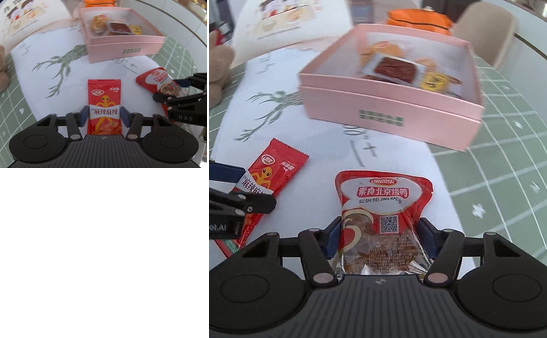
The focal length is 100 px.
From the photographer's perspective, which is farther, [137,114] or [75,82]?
[75,82]

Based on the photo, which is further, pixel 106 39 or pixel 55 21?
pixel 55 21

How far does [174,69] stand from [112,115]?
23.9cm

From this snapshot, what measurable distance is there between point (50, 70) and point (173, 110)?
0.248 meters

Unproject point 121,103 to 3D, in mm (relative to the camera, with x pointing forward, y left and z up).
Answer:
(177, -34, -33)

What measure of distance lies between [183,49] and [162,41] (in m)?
0.222

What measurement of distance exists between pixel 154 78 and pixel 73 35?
10.05 inches

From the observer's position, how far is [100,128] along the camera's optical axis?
132 mm

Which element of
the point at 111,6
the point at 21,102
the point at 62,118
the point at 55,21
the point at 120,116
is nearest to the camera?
the point at 62,118

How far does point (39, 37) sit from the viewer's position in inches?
10.20

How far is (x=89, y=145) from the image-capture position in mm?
53

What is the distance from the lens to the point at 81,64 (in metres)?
0.212

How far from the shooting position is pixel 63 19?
280mm

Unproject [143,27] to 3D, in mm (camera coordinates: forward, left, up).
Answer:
(256, -132, 191)

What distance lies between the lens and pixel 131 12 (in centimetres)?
27.9

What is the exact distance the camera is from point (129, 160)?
0.040 metres

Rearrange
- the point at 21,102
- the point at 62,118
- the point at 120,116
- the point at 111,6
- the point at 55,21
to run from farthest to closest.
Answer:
the point at 111,6, the point at 55,21, the point at 21,102, the point at 120,116, the point at 62,118

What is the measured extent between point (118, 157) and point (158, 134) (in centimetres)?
3.7

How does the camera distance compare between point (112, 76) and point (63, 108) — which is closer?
point (63, 108)

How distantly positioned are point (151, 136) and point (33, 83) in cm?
23.7

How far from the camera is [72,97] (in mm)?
176

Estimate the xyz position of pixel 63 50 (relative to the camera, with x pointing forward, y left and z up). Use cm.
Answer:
(23.0, 10.7, 9.2)

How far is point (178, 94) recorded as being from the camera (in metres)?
0.145
